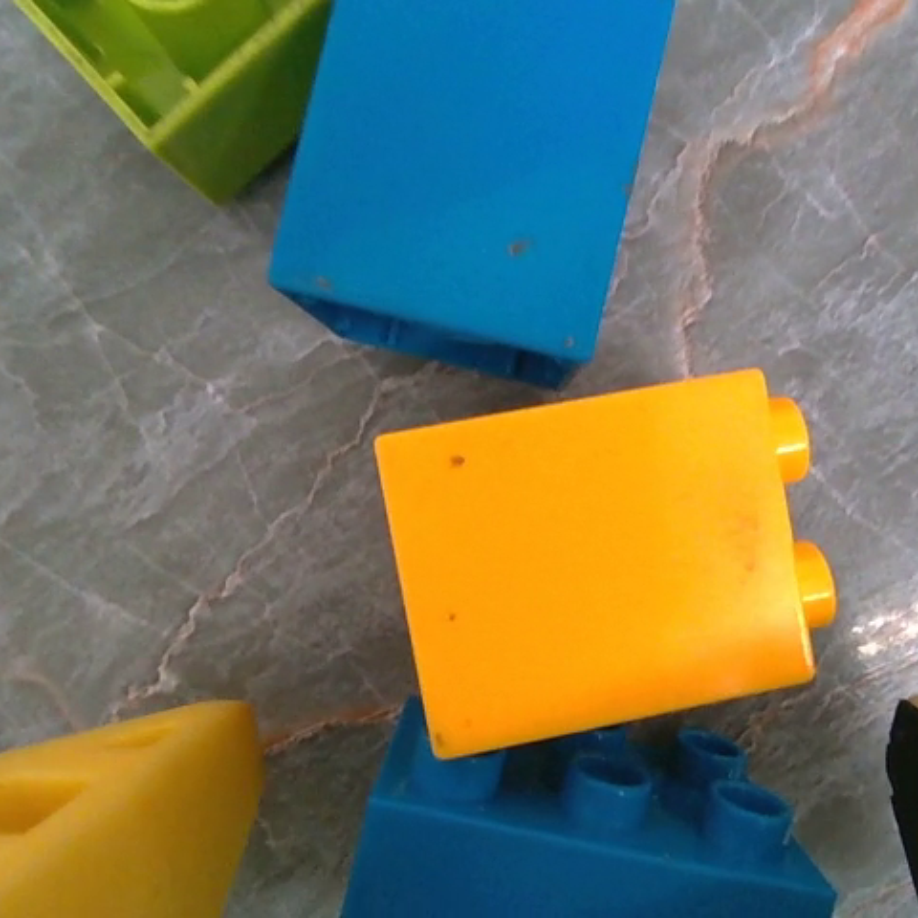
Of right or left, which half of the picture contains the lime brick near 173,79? left
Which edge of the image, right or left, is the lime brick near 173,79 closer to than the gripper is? left
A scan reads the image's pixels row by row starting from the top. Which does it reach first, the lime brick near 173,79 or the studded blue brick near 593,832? the lime brick
